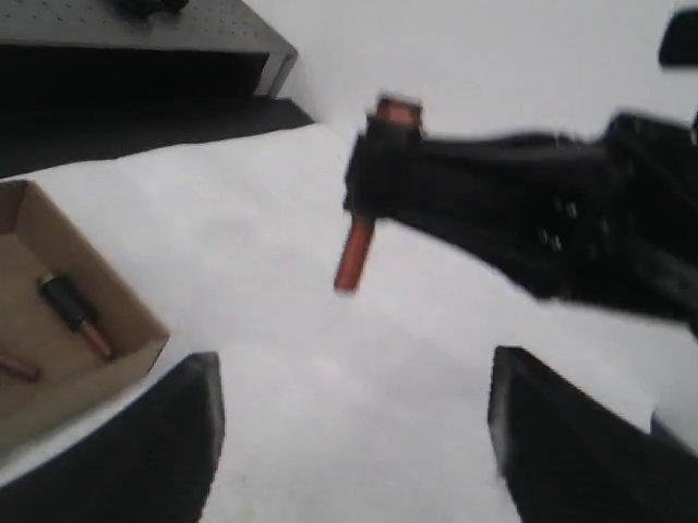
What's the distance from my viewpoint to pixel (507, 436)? Around 10.1 centimetres
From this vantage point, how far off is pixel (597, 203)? Around 18.2 centimetres
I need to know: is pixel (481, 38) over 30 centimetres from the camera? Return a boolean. True
